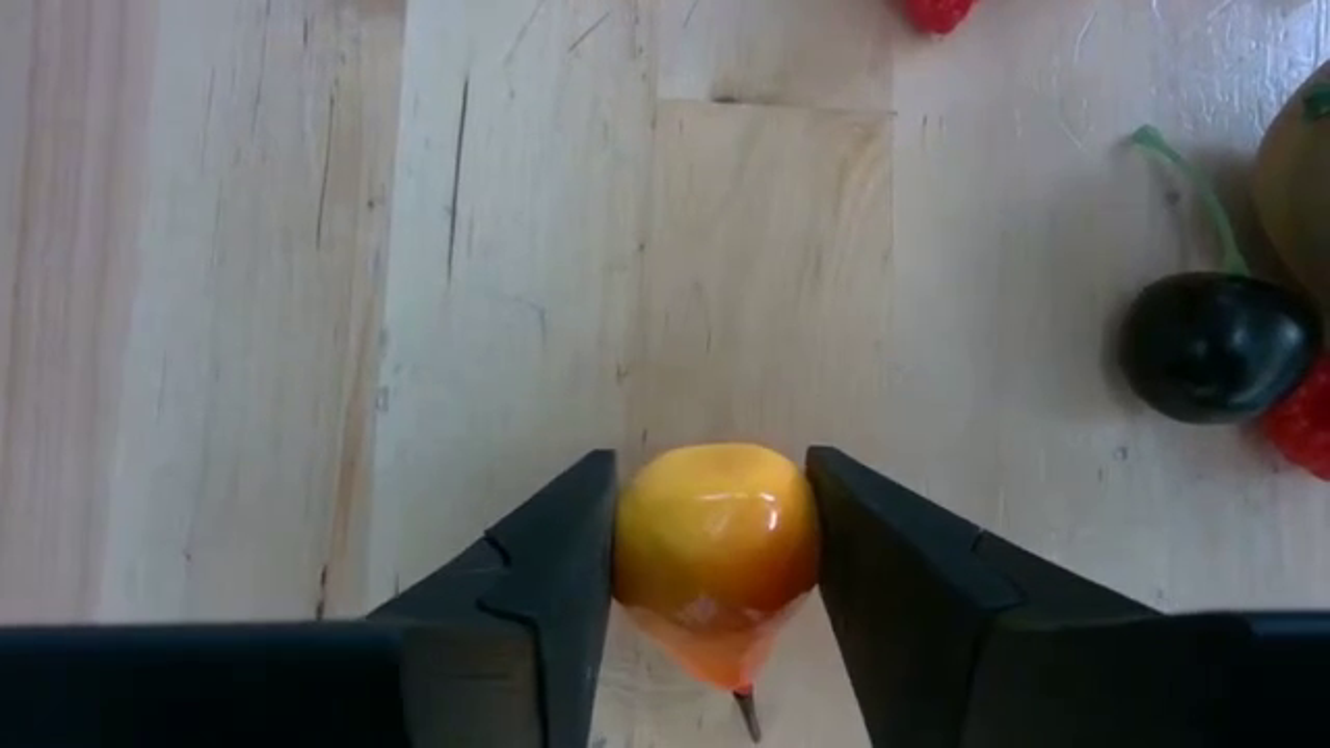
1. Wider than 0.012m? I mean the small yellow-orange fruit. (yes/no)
Yes
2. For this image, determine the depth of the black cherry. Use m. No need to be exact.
0.10m
